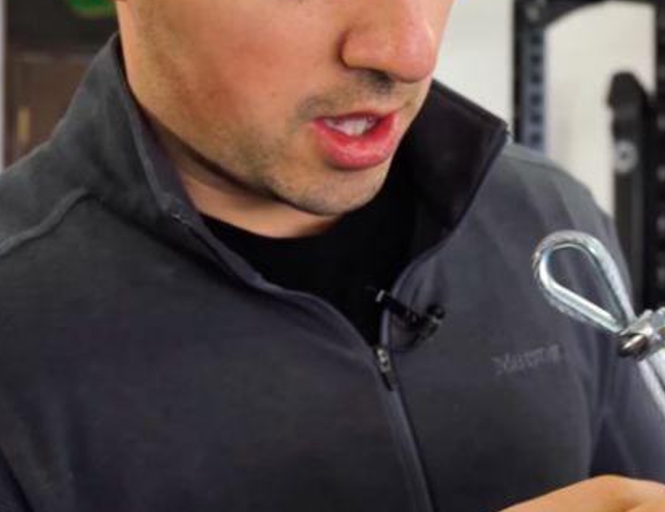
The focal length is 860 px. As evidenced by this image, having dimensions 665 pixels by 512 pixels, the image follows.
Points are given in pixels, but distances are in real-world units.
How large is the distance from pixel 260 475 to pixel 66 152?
13.0 inches

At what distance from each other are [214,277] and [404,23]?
0.25m

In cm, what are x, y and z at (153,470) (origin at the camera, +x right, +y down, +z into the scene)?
(-14, 17, 66)

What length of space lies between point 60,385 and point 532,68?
2168mm

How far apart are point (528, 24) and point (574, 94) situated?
821 millimetres

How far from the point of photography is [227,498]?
2.21ft

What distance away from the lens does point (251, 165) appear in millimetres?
681

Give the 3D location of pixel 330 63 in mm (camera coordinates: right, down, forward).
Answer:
(-2, -144, 649)

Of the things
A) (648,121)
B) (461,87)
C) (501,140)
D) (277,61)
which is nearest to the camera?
(277,61)

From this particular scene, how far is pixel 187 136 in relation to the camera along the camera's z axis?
71 centimetres

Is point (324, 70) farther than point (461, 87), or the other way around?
point (461, 87)

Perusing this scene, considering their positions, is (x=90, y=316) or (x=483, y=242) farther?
(x=483, y=242)

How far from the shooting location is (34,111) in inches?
99.8

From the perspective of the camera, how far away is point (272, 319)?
713 mm

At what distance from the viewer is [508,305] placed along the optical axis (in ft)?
2.77

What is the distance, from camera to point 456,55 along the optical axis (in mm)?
3033

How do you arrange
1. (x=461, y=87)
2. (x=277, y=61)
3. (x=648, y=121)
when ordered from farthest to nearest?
1. (x=461, y=87)
2. (x=648, y=121)
3. (x=277, y=61)

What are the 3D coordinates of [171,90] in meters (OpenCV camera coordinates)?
(-0.13, -0.13, 0.69)

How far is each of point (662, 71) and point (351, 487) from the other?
1.52 meters

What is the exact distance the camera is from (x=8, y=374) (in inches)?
25.1

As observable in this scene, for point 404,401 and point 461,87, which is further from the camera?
point 461,87

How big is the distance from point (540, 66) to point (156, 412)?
7.04 ft

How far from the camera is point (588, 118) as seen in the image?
3.30 metres
